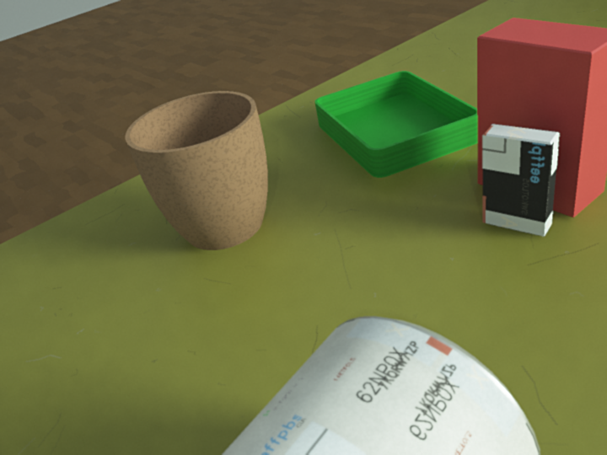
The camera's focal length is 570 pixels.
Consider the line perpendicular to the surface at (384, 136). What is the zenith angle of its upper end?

About 0°

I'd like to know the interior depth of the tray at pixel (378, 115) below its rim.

About 1.8 cm

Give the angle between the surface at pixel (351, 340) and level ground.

About 24°

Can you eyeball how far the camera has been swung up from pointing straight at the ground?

About 55°

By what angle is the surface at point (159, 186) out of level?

About 87°

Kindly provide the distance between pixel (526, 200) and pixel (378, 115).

About 17.6 cm

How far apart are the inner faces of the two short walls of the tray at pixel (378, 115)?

About 10.1 cm

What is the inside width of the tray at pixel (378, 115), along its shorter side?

About 7.7 cm

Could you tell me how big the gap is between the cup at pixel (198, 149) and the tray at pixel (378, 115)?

About 6.7 cm

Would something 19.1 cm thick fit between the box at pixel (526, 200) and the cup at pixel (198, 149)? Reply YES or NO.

NO

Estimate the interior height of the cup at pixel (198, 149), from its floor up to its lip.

About 7.0 cm

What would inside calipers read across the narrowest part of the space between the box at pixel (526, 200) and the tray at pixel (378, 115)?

About 6.9 cm

